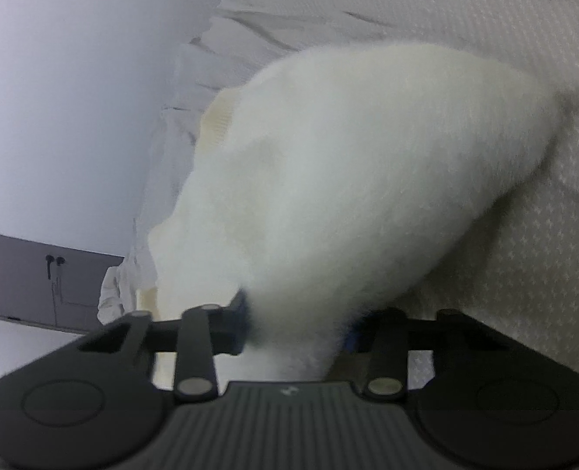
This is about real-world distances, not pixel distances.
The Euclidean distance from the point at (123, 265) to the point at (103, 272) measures 78 cm.
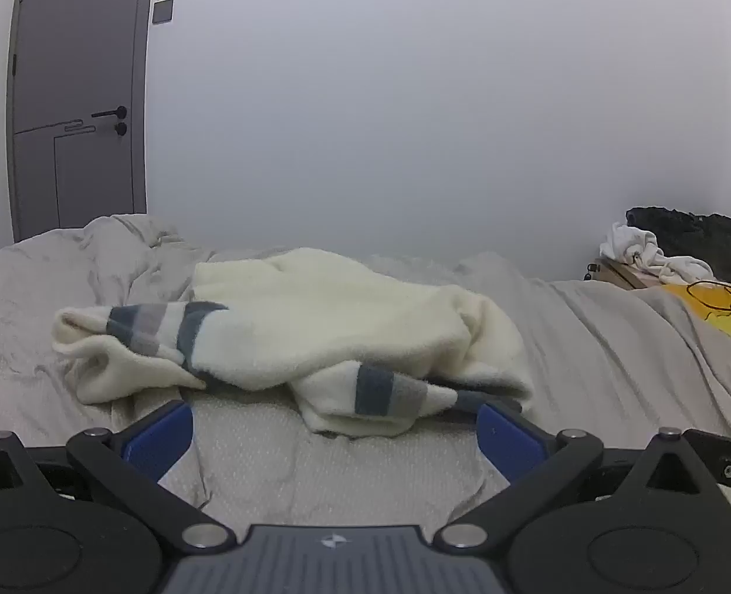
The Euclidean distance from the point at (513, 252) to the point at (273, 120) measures 83 cm.
